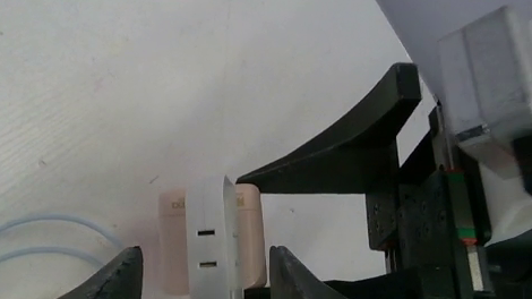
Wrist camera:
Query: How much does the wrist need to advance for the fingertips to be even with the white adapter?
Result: Around 29 millimeters to go.
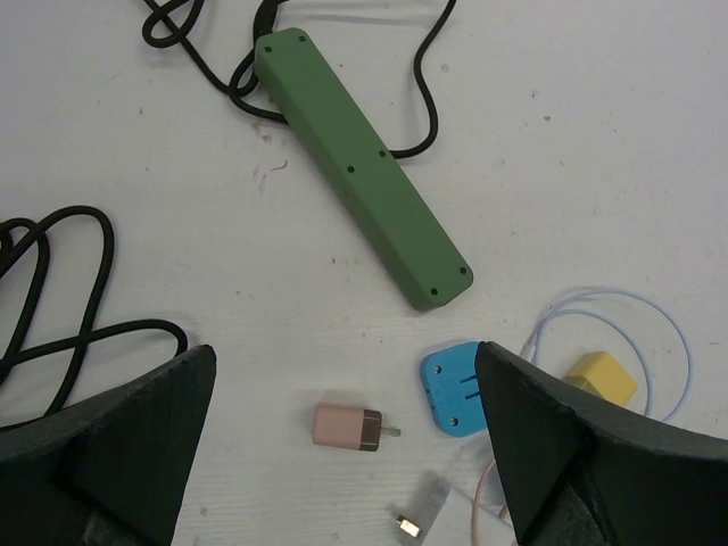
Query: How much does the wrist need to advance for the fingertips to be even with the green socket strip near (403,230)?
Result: Around 166 millimeters to go.
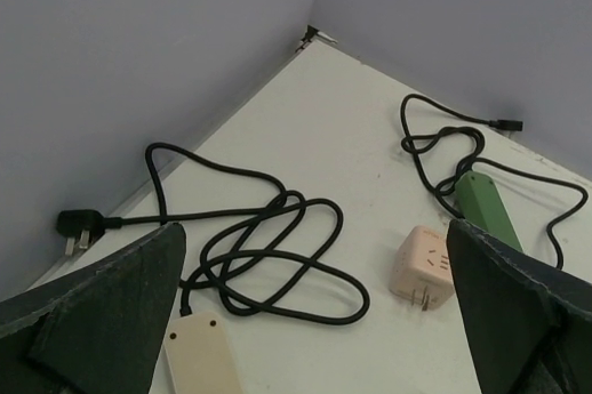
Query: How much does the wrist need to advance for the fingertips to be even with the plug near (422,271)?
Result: Around 123 millimeters to go.
